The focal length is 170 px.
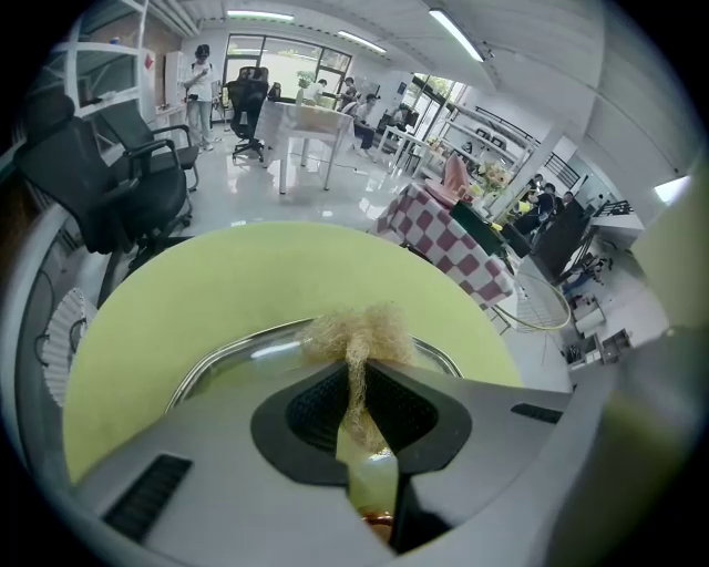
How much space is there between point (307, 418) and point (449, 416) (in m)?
0.060

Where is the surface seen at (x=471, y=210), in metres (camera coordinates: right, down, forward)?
(0.452, -0.265, 0.549)

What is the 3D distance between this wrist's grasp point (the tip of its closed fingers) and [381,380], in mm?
26

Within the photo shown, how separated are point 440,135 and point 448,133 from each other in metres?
0.213

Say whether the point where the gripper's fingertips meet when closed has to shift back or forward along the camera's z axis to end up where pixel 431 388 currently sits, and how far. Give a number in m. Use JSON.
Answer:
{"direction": "back", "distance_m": 0.046}

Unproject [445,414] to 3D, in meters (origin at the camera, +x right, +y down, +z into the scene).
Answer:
(0.033, 0.050, 0.047)

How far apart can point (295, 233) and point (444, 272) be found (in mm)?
691

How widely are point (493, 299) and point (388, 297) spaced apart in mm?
620

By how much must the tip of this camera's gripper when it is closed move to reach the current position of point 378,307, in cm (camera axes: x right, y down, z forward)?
(0.9, -3.3, 0.8)

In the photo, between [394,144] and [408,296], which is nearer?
[408,296]

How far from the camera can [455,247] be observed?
62.4 centimetres

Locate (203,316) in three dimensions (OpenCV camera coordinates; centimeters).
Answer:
(-13.2, 3.3, 11.5)

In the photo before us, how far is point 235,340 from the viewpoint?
0.115m

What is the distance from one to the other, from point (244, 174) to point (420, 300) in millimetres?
2216

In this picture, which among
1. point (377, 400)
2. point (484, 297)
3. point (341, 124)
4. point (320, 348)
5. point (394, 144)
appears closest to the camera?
point (377, 400)

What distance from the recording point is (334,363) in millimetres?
99

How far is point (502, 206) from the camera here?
2.674 metres

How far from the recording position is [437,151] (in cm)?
325.0

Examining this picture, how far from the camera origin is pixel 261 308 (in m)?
0.138

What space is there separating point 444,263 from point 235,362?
2.529ft

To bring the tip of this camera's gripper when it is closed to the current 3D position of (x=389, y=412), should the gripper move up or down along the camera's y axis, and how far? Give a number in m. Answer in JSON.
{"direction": "down", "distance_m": 0.021}

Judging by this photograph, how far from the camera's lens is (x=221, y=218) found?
1077mm

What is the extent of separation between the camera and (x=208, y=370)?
0.308ft

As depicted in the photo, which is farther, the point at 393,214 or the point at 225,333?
the point at 393,214

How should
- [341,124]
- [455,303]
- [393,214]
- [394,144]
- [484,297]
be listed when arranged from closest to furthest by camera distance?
[455,303], [484,297], [393,214], [341,124], [394,144]

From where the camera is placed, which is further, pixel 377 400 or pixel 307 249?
pixel 307 249

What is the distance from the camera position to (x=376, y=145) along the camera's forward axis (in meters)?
3.374
